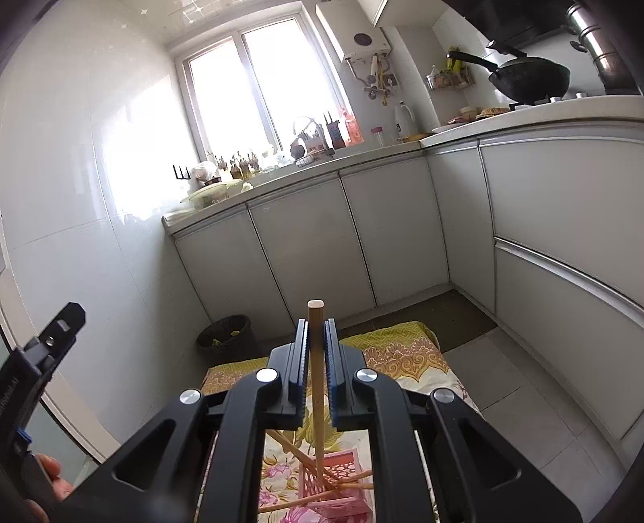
Operator: How much more remote from the camera is the spot at x=293, y=246 than the pink basket at x=337, y=470 in centimetres?
Robot: 80.4 cm
Operator: How much more remote from the camera is the spot at x=284, y=153 than the floral cloth at x=407, y=354 in centimetres?
Robot: 100.3 cm
Operator: How much more remote from the camera is the spot at x=247, y=66 than the spot at x=153, y=366 in centimetres?
Robot: 67.0 cm
Operator: How much more remote from the camera is the spot at x=301, y=82 than the spot at x=479, y=367 in centimetres?
Robot: 69.0 cm
Operator: The spot at x=184, y=186 is how far from the camera in centimetres?
Robot: 124.8 cm
Operator: Work out how far the pink basket at x=337, y=470 is from the floral cloth at x=407, y=354. In centimetres, please.
Robot: 31.2 cm
